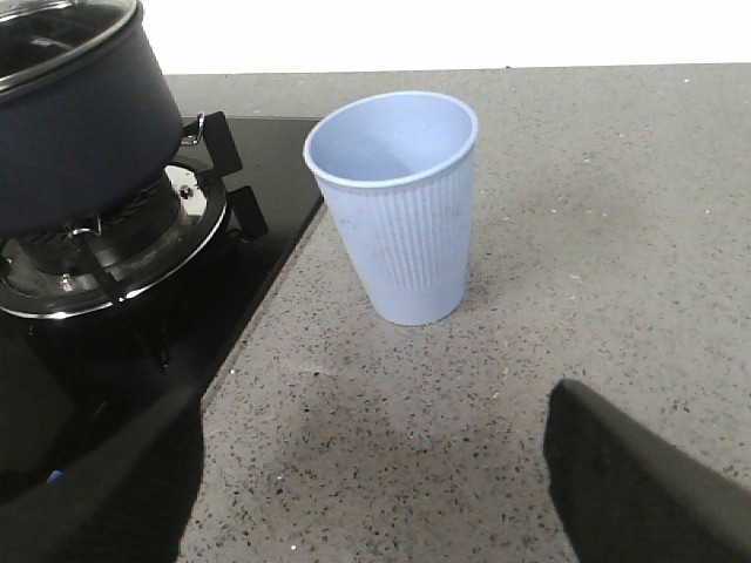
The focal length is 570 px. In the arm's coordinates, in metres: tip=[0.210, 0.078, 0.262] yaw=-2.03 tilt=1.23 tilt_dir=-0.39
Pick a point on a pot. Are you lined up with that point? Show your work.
Pot: at (92, 123)
Spot straight below the gripper: below the picture
Gap right in the picture ≈ -0.158 m
Gap up in the picture ≈ 0.227 m
Picture right, in the arm's axes = (cos(yaw), sin(yaw)) = (cos(-2.03), sin(-2.03)) = (-0.443, -0.896)
Picture up, in the arm's axes = (-sin(yaw), cos(yaw)) = (0.896, -0.443)
Move = gap right * picture right + gap up * picture up = -0.158 * (-0.443, -0.896) + 0.227 * (0.896, -0.443) = (0.273, 0.041) m
Goal = tip + move = (0.210, 0.078) + (0.273, 0.041) = (0.483, 0.119) m
Distance to move = sqrt(0.273^2 + 0.041^2) = 0.276 m
Lined up (within 0.02 m)? 0.276 >= 0.02, so no
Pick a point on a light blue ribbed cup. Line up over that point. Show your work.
Light blue ribbed cup: at (390, 158)
Spot straight below the gripper: below the picture
Gap right in the picture ≈ -0.002 m
Gap up in the picture ≈ 0.204 m
Picture right, in the arm's axes = (cos(yaw), sin(yaw)) = (cos(-2.03), sin(-2.03)) = (-0.443, -0.896)
Picture up, in the arm's axes = (-sin(yaw), cos(yaw)) = (0.896, -0.443)
Move = gap right * picture right + gap up * picture up = -0.002 * (-0.443, -0.896) + 0.204 * (0.896, -0.443) = (0.184, -0.089) m
Goal = tip + move = (0.210, 0.078) + (0.184, -0.089) = (0.394, -0.011) m
Distance to move = sqrt(0.184^2 + (-0.089)^2) = 0.204 m
Lined up to begin with (within 0.02 m)? 0.204 >= 0.02, so no
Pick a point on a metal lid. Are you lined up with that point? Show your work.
Metal lid: at (45, 34)
Spot straight below the gripper: below the picture
Gap right in the picture ≈ -0.227 m
Gap up in the picture ≈ 0.347 m
Picture right, in the arm's axes = (cos(yaw), sin(yaw)) = (cos(-2.03), sin(-2.03)) = (-0.443, -0.896)
Picture up, in the arm's axes = (-sin(yaw), cos(yaw)) = (0.896, -0.443)
Move = gap right * picture right + gap up * picture up = -0.227 * (-0.443, -0.896) + 0.347 * (0.896, -0.443) = (0.411, 0.050) m
Goal = tip + move = (0.210, 0.078) + (0.411, 0.050) = (0.621, 0.128) m
Distance to move = sqrt(0.411^2 + 0.050^2) = 0.414 m
Lined up (within 0.02 m)? 0.414 >= 0.02, so no
